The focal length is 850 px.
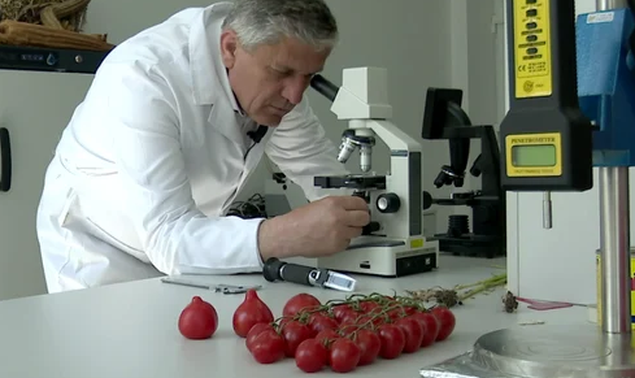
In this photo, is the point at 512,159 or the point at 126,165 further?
the point at 126,165

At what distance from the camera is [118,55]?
6.60 ft

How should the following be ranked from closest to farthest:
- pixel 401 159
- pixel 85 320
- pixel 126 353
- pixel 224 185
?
1. pixel 126 353
2. pixel 85 320
3. pixel 401 159
4. pixel 224 185

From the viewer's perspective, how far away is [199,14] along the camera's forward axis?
208 cm

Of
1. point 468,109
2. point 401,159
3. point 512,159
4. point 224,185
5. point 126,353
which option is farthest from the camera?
point 468,109

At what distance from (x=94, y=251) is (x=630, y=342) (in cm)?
131

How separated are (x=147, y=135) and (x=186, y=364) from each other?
917mm

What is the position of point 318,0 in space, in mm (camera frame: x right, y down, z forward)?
(3, -424, 1904)

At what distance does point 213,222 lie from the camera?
1.68 m

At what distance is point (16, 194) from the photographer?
252cm

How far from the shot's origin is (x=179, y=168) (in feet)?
5.88

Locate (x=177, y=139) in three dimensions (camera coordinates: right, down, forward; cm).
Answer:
(-31, -11, 187)

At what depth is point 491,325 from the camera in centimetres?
111

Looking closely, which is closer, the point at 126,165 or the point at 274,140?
the point at 126,165

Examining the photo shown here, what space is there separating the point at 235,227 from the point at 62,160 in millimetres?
609

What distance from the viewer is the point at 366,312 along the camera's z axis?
3.27 ft

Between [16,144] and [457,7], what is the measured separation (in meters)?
3.23

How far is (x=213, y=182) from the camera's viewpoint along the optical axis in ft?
7.00

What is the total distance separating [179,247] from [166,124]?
33 cm

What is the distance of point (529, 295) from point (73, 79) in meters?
1.77

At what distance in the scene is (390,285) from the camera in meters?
1.49

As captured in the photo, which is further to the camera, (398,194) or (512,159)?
(398,194)

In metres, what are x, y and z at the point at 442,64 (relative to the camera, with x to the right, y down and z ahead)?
(0.74, -0.74, 5.03)
